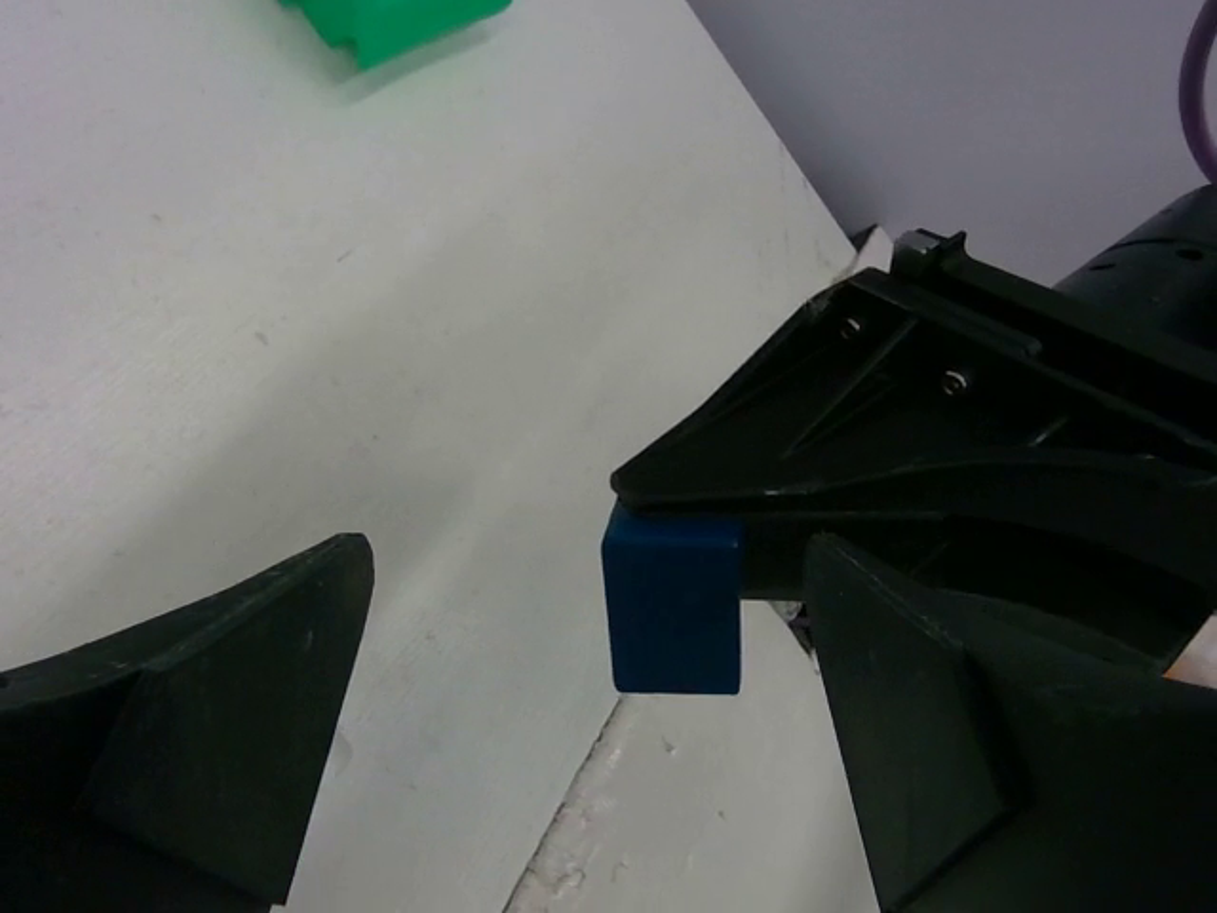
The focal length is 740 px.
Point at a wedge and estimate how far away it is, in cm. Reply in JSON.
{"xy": [670, 609], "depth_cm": 16.1}
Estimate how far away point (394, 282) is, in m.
0.387
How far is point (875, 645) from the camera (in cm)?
10.8
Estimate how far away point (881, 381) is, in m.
0.178
